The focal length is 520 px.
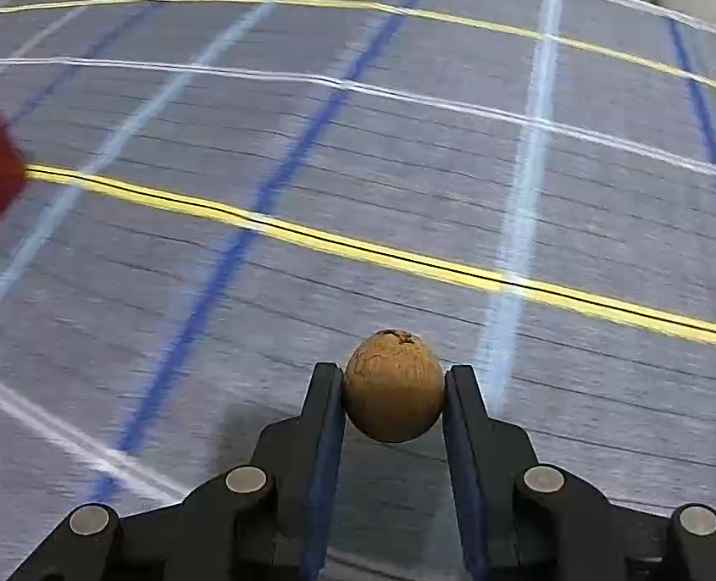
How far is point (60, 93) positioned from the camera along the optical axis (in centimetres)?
28.9

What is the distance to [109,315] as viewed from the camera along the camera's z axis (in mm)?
184

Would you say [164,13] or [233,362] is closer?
[233,362]

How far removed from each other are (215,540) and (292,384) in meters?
0.10

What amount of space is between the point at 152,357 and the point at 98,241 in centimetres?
6.9

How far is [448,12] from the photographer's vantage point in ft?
1.07

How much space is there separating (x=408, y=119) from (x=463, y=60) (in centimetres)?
7.2

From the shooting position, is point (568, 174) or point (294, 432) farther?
point (568, 174)

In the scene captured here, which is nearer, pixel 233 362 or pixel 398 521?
pixel 398 521

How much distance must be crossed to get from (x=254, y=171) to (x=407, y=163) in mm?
69

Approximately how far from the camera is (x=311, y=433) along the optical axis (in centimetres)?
9.4

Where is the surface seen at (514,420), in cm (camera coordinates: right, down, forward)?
(4.8, 4.1, 15.4)

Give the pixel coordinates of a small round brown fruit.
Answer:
[393, 388]

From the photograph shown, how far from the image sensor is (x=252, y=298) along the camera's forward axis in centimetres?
18.6

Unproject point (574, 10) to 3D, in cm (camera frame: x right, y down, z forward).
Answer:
(16.5, -21.3, 33.3)

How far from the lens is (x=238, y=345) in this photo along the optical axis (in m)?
0.17

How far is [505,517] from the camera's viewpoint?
0.07m

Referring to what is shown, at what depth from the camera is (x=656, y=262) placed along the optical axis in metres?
0.19
